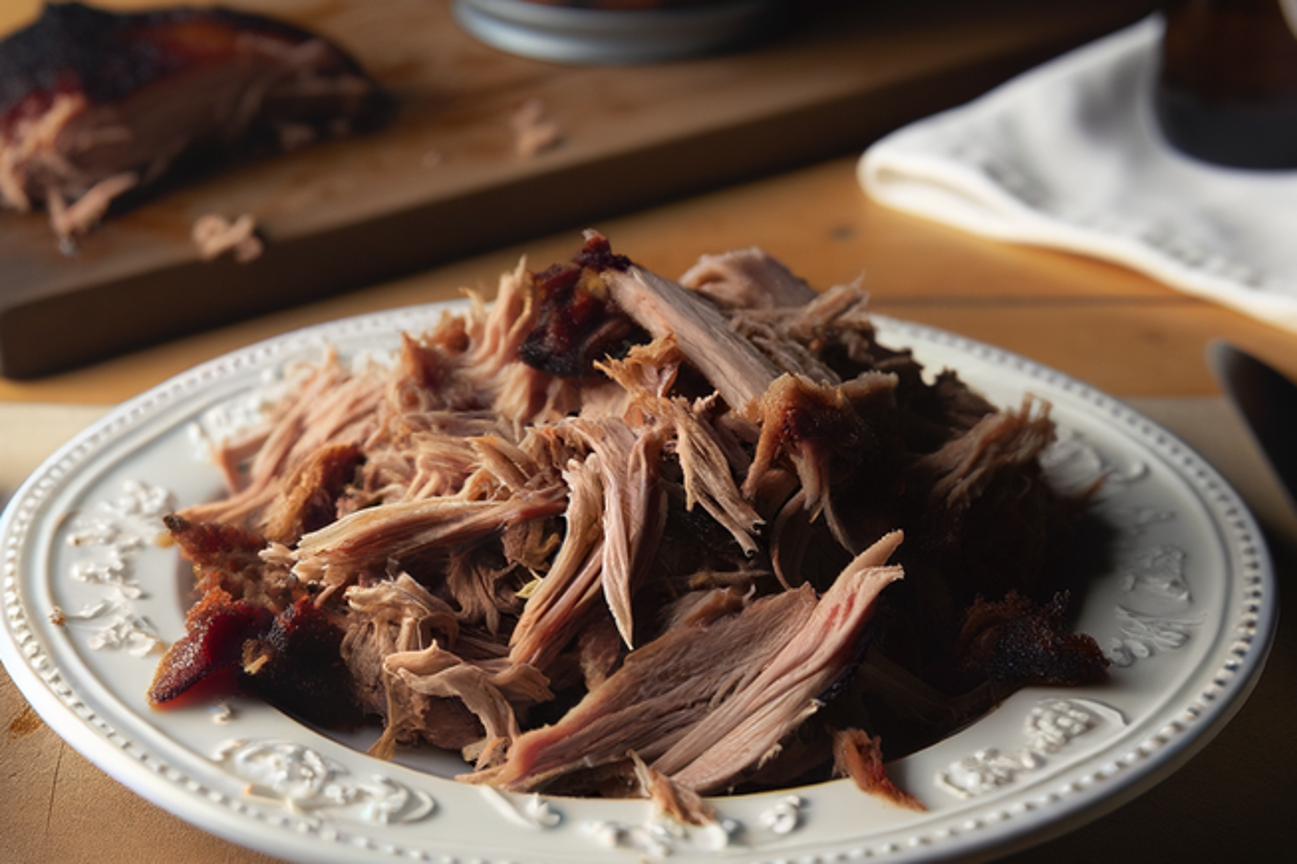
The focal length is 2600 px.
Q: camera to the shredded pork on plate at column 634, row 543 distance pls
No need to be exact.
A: 53 centimetres.
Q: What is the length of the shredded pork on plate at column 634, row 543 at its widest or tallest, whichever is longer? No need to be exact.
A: 18 centimetres.
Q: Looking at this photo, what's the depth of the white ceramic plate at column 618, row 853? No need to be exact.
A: 46 centimetres.
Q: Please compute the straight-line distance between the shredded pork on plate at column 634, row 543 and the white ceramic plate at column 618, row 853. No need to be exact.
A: 8 centimetres.
